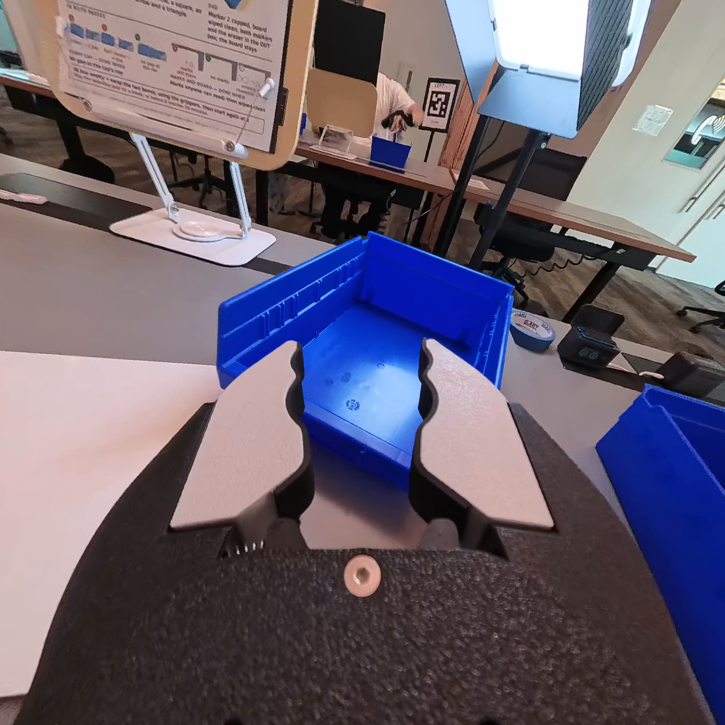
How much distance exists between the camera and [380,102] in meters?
1.882

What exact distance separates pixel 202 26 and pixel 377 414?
504 mm

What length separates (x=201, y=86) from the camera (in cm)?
38.6

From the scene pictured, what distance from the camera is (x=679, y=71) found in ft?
10.475

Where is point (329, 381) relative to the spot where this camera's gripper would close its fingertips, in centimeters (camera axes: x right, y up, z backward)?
(-3.6, -2.9, -19.3)

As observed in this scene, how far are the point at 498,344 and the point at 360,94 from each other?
1.669 metres

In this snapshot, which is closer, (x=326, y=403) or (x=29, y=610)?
(x=29, y=610)

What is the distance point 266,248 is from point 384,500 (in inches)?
18.91

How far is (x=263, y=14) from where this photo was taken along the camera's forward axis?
0.356 metres

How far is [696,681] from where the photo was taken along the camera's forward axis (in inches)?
8.33

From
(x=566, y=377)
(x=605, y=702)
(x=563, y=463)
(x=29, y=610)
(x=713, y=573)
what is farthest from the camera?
(x=566, y=377)

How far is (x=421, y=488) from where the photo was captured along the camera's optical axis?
0.239ft

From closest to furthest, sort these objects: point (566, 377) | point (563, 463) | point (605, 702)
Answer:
1. point (605, 702)
2. point (563, 463)
3. point (566, 377)

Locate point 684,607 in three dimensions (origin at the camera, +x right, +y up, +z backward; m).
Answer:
(0.251, -0.191, -0.237)

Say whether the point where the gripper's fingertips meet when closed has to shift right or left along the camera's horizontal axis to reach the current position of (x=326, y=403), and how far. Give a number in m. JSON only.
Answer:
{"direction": "left", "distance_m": 0.036}

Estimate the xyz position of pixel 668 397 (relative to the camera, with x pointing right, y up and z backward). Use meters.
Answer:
(0.340, -0.039, -0.338)

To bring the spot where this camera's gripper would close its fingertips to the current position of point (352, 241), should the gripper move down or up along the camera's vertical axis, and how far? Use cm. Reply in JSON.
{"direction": "up", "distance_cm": 14.7}

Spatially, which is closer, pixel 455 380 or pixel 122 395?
pixel 455 380

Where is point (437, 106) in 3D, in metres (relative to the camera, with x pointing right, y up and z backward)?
(0.569, 1.953, -2.322)

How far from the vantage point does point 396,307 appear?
1.535 feet

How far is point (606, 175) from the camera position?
3.818 metres

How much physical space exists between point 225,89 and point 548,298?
2964mm

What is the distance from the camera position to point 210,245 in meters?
0.513

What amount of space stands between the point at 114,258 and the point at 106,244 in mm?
49

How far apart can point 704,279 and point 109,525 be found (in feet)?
20.961

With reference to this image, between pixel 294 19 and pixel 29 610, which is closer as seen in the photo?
pixel 29 610

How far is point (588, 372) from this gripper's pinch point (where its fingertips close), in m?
0.545
